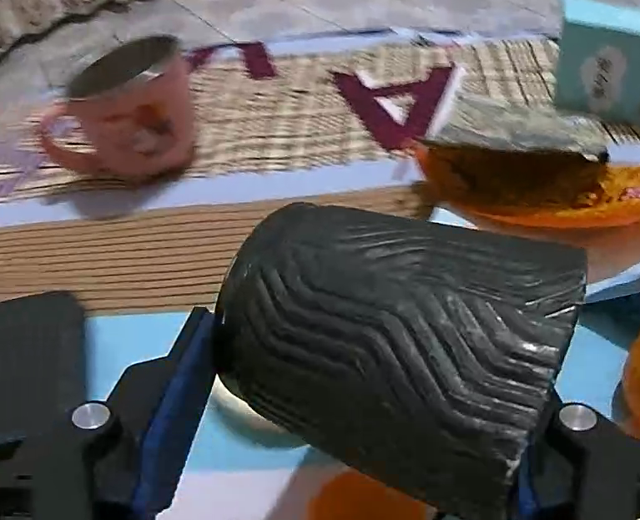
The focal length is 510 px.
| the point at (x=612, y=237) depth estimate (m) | 0.21 |
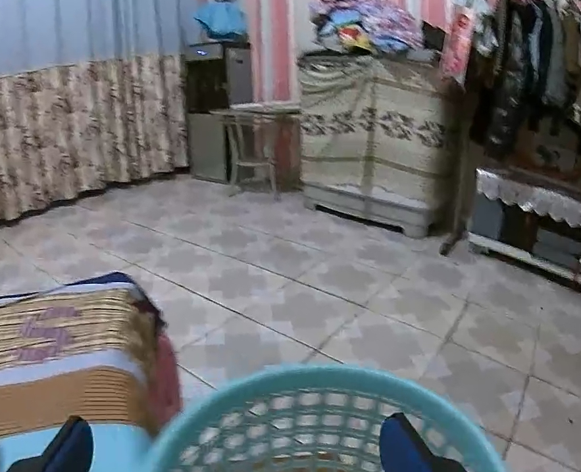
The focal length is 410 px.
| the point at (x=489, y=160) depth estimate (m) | 1.86 |
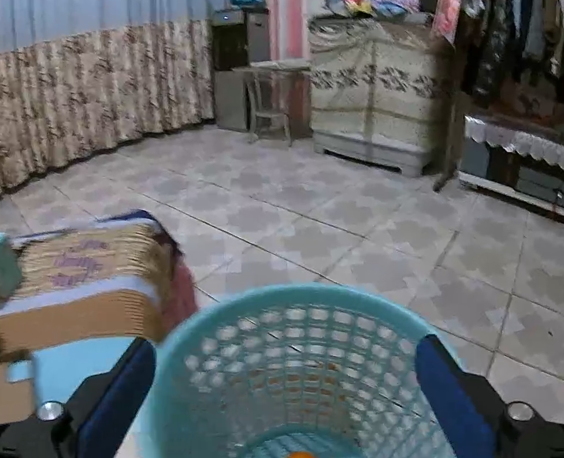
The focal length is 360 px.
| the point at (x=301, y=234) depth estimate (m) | 1.41 |
